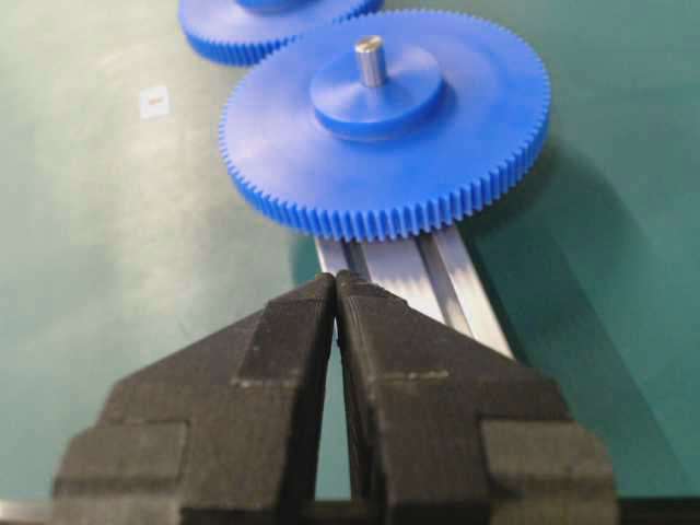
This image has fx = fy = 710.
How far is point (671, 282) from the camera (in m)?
0.29
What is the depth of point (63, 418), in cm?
30.5
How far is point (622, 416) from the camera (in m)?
0.26
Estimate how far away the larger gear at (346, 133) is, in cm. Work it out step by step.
Real size ~ 14.4 cm
Edge pixels: (224, 158), (549, 93)
Size in the image = sqrt((549 - 224)**2 + (158 - 93)**2) = 331 px
Distance from the camera = focal length * real size / size in the image = 710 * 14.4 / 331 = 30.9 cm
